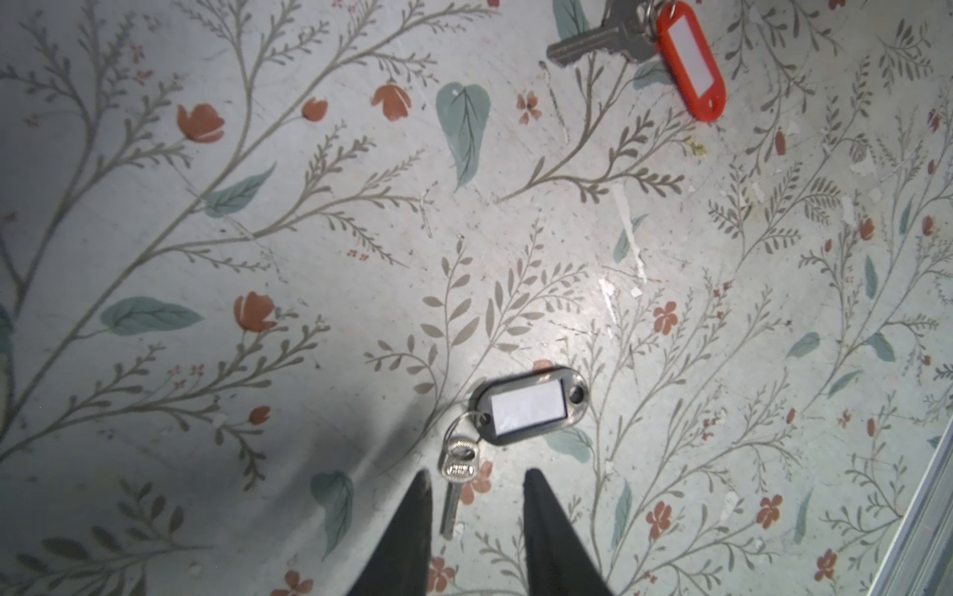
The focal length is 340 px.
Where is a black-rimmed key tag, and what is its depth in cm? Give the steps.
Position in the image: (534, 404)
Edge pixels: (476, 419), (587, 388)
Span in the image = √((587 - 476)² + (419 - 388)²) = 115 px
Physical span ≈ 4.7 cm
Depth = focal length × physical span / span in the image = 340 × 4.7 / 115 = 13.9 cm
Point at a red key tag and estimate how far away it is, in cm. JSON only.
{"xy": [683, 46], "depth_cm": 14.0}
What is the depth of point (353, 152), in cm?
10.9
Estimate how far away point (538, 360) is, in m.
0.133
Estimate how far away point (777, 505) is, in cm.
17.8
